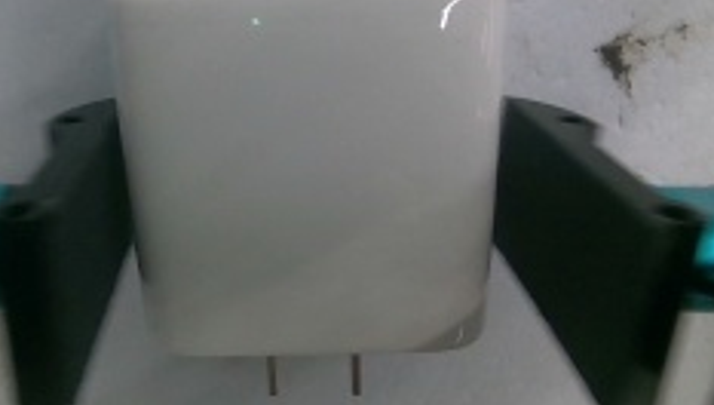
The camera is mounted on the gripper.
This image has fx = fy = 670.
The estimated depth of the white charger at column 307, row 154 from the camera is 7.2 cm.
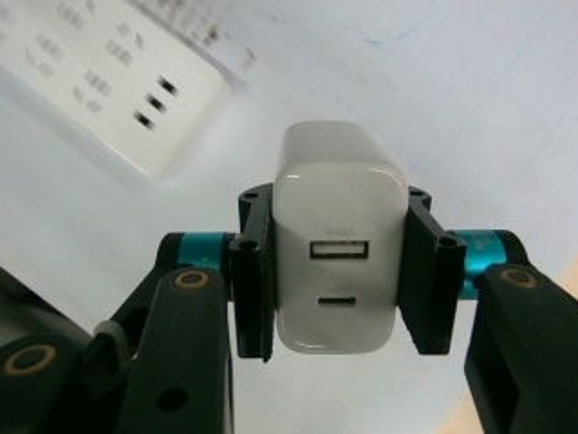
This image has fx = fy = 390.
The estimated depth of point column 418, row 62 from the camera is 27.7 cm.
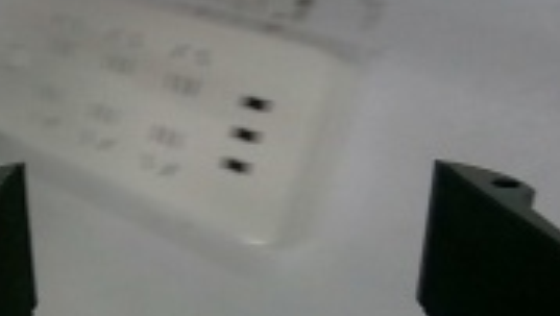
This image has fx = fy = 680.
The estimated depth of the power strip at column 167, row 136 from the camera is 31.5 cm.
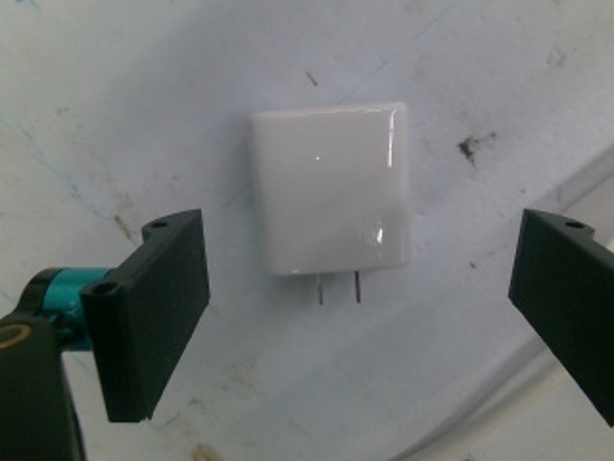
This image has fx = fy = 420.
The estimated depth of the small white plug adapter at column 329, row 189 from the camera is 11.5 cm.
